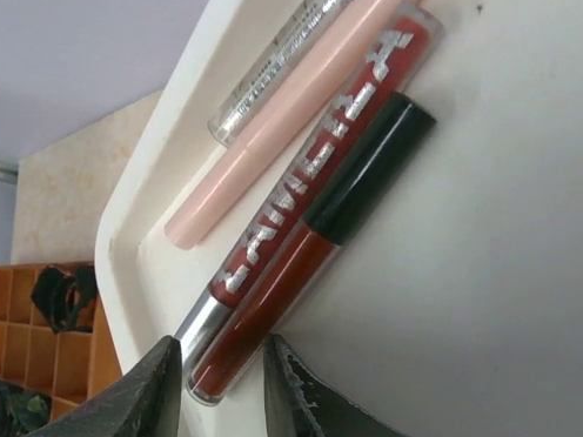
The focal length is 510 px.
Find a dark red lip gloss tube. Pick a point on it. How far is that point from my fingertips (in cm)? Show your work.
Where the fingertips would meet: pixel (223, 342), depth ≈ 14.9 cm
Dark red lip gloss tube: pixel (396, 133), depth ≈ 12.2 cm
Ahead = object depth - fingertip depth = 12.2 - 14.9 = -2.7 cm
Right of the fingertips ≈ 4.2 cm
Down from the fingertips ≈ -5.4 cm
Distance = √(ahead² + right² + down²) = √((-2.7)² + 4.2² + (-5.4)²) = 7.4 cm
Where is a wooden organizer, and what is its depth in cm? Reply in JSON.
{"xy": [61, 365], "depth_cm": 64.7}
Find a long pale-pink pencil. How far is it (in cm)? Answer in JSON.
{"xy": [330, 60], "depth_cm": 13.7}
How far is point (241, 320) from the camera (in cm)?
14.5
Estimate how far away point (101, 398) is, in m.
0.09
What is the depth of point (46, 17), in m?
0.50
